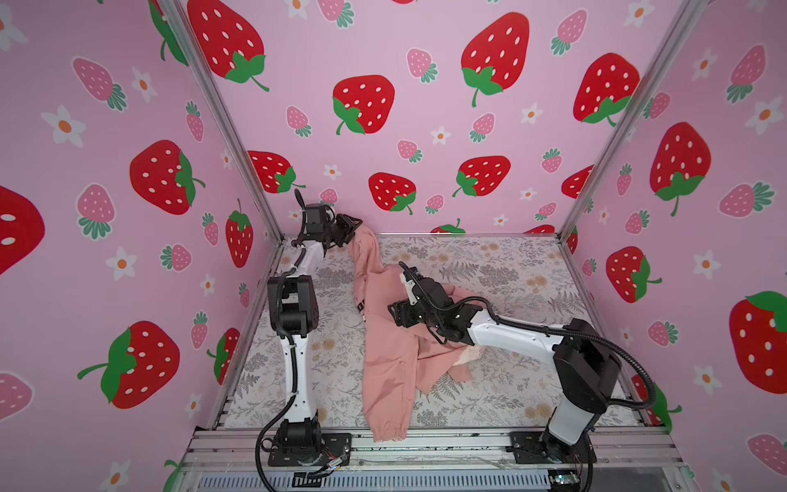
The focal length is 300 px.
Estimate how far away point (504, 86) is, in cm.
84.7
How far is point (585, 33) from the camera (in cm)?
74.8
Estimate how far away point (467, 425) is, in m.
0.797
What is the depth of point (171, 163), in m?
0.716
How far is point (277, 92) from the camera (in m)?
0.848
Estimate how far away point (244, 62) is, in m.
0.795
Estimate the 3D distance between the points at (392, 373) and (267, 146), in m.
0.818
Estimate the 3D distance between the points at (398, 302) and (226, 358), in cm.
59.9
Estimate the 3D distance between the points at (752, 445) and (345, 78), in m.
1.238
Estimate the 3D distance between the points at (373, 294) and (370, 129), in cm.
53.1
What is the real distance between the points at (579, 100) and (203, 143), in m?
1.068
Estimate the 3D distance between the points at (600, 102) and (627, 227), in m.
0.381
